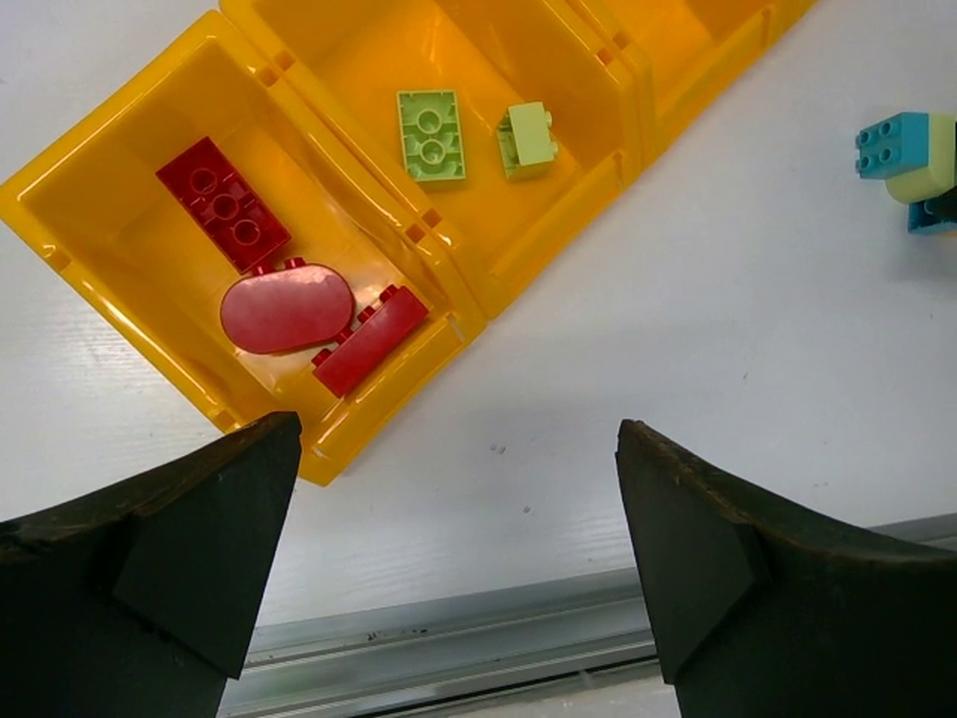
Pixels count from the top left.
(1) Closer to the gripper's fingertips: the narrow brick @ (370, 341) or the tray @ (361, 62)?
Solution: The narrow brick.
(2) From the camera's view, to reach the studded brick @ (226, 202), which way must the narrow brick @ (370, 341) travel horizontally?
Solution: Left.
(3) Does the studded brick @ (226, 202) need to move down or up in the image so that it reaches the narrow brick @ (370, 341)?
Solution: Down.
